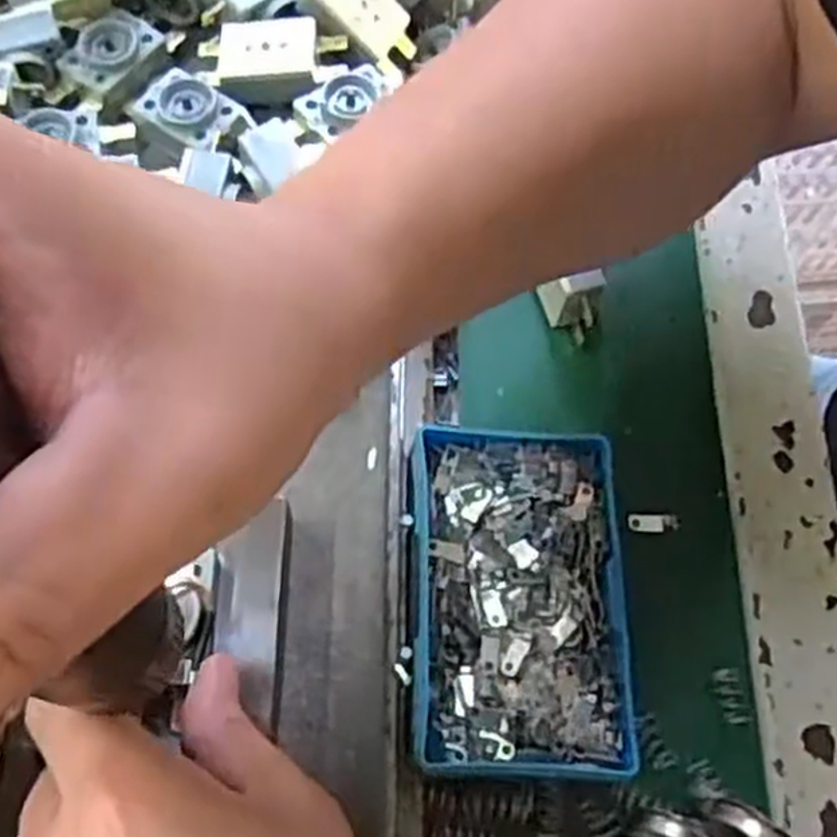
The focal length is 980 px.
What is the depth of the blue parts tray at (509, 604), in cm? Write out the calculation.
Edge pixels: (523, 433), (525, 780)
Actual span: about 11.9 cm
Apparent span = sqrt((525 - 523)^2 + (780 - 433)^2) = 347 px
Depth = focal length * actual span / apparent span = 980 * 11.9 / 347 = 33.6 cm
